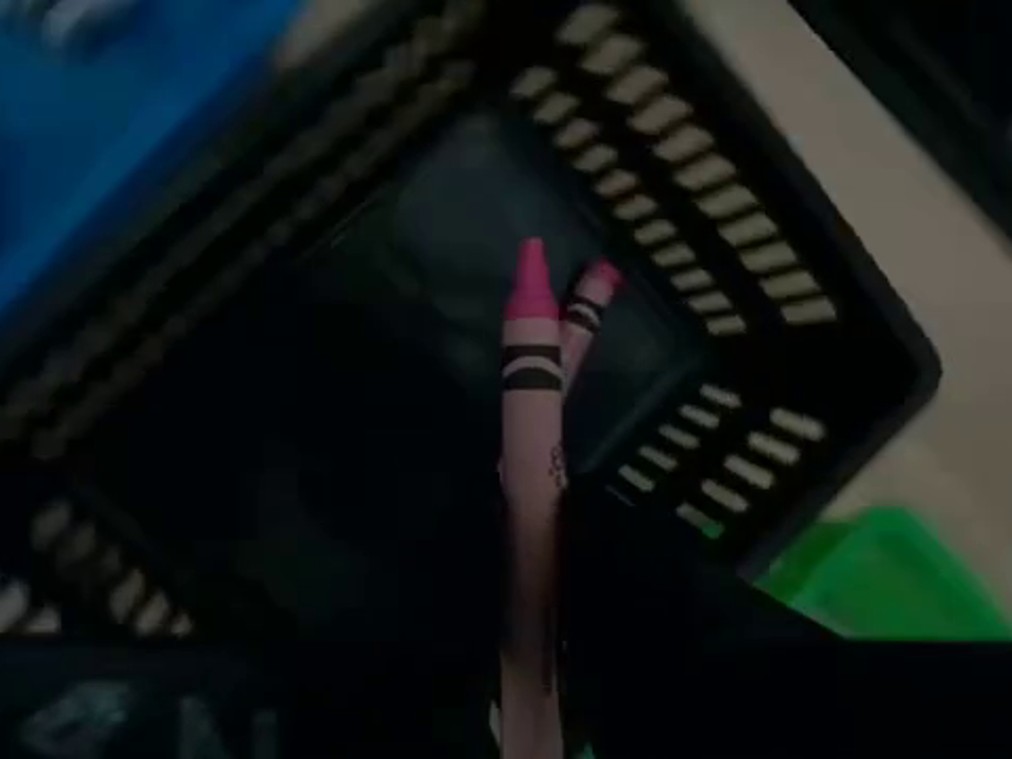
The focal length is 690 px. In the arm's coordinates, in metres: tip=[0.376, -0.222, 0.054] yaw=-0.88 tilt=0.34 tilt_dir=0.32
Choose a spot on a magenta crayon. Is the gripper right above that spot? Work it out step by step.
Magenta crayon: at (534, 370)
Where the gripper would land: (485, 458)
Error right in the image ≈ -0.002 m
Error up in the image ≈ 0.021 m
Image right, in the arm's axes = (cos(yaw), sin(yaw)) = (cos(-0.88), sin(-0.88)) = (0.637, -0.771)
Image up, in the arm's axes = (-sin(yaw), cos(yaw)) = (0.771, 0.637)
Move = error right · image right + error up · image up = -0.002 · (0.637, -0.771) + 0.021 · (0.771, 0.637) = (0.015, 0.015) m
New position = tip + move = (0.376, -0.222) + (0.015, 0.015) = (0.391, -0.207) m
Distance to move = √(0.015² + 0.015²) = 0.021 m
Lined up (within 0.02 m)? 0.021 ≥ 0.02, so no
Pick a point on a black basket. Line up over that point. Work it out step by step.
Black basket: at (163, 418)
Where the gripper would land: (485, 458)
Error right in the image ≈ -0.072 m
Error up in the image ≈ 0.012 m
Image right, in the arm's axes = (cos(yaw), sin(yaw)) = (cos(-0.88), sin(-0.88)) = (0.637, -0.771)
Image up, in the arm's axes = (-sin(yaw), cos(yaw)) = (0.771, 0.637)
Move = error right · image right + error up · image up = -0.072 · (0.637, -0.771) + 0.012 · (0.771, 0.637) = (-0.037, 0.063) m
New position = tip + move = (0.376, -0.222) + (-0.037, 0.063) = (0.339, -0.159) m
Distance to move = √((-0.037)² + 0.063²) = 0.073 m
Lined up before moving (within 0.02 m)? 0.073 ≥ 0.02, so no
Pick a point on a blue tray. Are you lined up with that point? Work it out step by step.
Blue tray: at (79, 127)
Where the gripper would land: (485, 458)
Error right in the image ≈ -0.086 m
Error up in the image ≈ 0.072 m
Image right, in the arm's axes = (cos(yaw), sin(yaw)) = (cos(-0.88), sin(-0.88)) = (0.637, -0.771)
Image up, in the arm's axes = (-sin(yaw), cos(yaw)) = (0.771, 0.637)
Move = error right · image right + error up · image up = -0.086 · (0.637, -0.771) + 0.072 · (0.771, 0.637) = (0.001, 0.112) m
New position = tip + move = (0.376, -0.222) + (0.001, 0.112) = (0.377, -0.110) m
Distance to move = √(0.001² + 0.112²) = 0.112 m
Lined up (within 0.02 m)? 0.112 ≥ 0.02, so no
